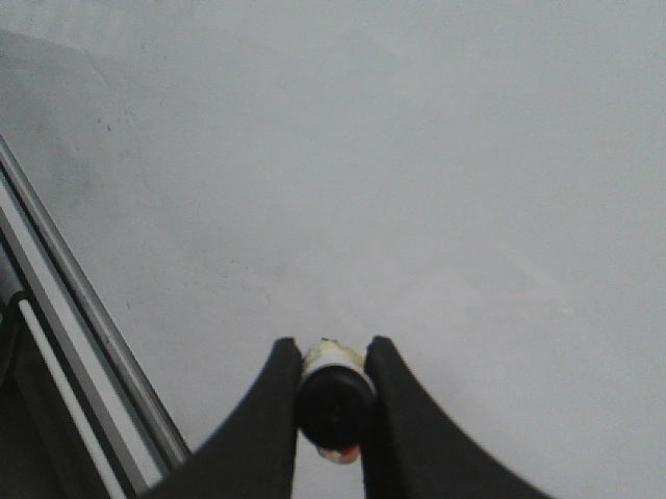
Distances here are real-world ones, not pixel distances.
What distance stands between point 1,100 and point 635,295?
0.612 metres

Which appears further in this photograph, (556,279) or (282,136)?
(282,136)

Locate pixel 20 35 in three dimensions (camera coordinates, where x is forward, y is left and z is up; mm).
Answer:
(515, 318, 204)

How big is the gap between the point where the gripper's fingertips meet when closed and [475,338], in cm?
11.5

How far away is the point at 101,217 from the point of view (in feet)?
1.352

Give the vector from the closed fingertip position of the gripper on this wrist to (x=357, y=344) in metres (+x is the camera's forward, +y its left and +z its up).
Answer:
(0.138, -0.010, -0.021)

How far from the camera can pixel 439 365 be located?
22.7cm

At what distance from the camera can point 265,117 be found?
0.294 meters

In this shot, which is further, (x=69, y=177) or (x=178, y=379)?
(x=69, y=177)

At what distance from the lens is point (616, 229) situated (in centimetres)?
18.4

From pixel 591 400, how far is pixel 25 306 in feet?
1.700

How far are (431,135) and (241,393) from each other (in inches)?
7.43

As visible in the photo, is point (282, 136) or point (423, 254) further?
point (282, 136)

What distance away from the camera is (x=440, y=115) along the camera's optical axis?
226 millimetres

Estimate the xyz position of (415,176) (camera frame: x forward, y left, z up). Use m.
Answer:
(0.234, -0.036, 0.029)

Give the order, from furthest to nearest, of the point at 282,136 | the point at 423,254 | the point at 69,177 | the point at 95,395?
1. the point at 69,177
2. the point at 95,395
3. the point at 282,136
4. the point at 423,254

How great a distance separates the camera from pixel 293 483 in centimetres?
8.7

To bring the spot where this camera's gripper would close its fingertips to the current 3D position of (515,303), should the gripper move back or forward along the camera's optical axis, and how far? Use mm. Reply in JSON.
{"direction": "forward", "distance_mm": 88}

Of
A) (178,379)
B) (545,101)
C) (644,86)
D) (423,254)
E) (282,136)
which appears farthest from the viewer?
(178,379)

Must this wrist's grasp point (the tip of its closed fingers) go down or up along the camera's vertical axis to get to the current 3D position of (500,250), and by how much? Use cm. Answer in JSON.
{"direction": "up", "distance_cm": 2.7}

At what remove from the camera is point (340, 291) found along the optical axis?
261 mm

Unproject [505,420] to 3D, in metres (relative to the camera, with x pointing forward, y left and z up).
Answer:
(0.208, -0.068, -0.074)

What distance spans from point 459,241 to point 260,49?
167 mm

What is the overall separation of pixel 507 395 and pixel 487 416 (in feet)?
0.043

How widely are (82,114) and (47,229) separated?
11.1cm

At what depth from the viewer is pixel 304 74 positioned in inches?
10.89

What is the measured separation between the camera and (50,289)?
469mm
